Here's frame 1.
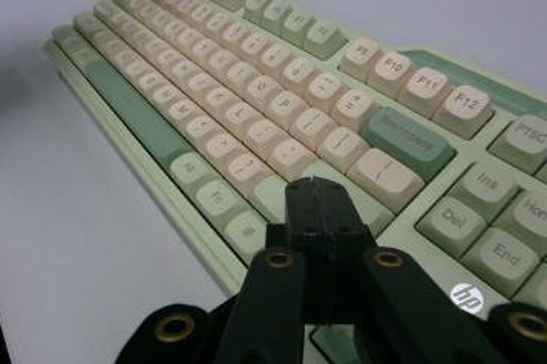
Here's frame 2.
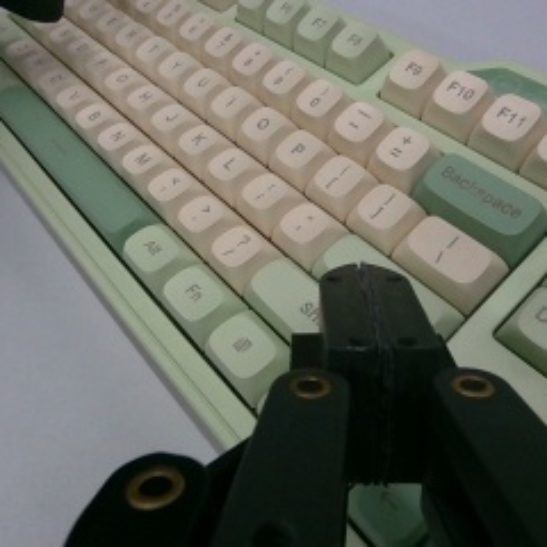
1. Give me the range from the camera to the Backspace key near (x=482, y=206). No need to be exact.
0.14 m
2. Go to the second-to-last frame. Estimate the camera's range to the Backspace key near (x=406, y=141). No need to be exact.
0.14 m
